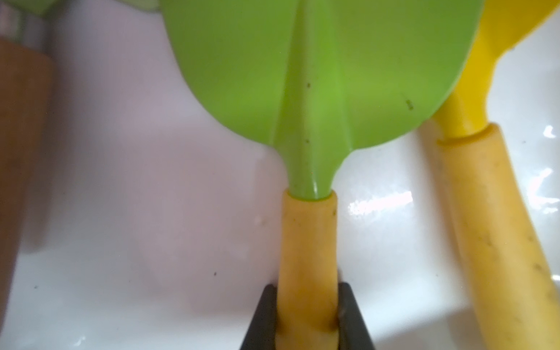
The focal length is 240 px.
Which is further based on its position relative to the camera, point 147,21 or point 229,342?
point 229,342

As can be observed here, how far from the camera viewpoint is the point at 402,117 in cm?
6.2

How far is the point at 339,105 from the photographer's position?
64 millimetres

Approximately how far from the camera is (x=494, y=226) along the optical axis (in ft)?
0.211

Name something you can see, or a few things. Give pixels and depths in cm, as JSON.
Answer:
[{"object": "all-yellow shovel", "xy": [499, 232], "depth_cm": 6.4}]

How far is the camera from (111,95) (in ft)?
0.246

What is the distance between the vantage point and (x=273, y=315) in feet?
0.264

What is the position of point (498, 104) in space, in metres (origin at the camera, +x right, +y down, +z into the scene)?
(0.067, -0.020, 0.068)

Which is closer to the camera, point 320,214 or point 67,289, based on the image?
point 320,214

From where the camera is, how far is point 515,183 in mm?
63

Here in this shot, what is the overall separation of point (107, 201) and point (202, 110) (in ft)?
0.146

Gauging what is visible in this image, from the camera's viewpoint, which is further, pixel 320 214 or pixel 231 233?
pixel 231 233

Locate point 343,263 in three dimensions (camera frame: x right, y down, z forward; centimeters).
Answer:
(2.5, 3.2, 9.2)

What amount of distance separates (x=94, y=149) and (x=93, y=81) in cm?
1.9

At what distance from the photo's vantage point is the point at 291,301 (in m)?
0.075

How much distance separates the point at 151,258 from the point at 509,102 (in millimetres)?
129

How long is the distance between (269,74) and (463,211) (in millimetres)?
68

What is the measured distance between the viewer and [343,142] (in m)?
0.067
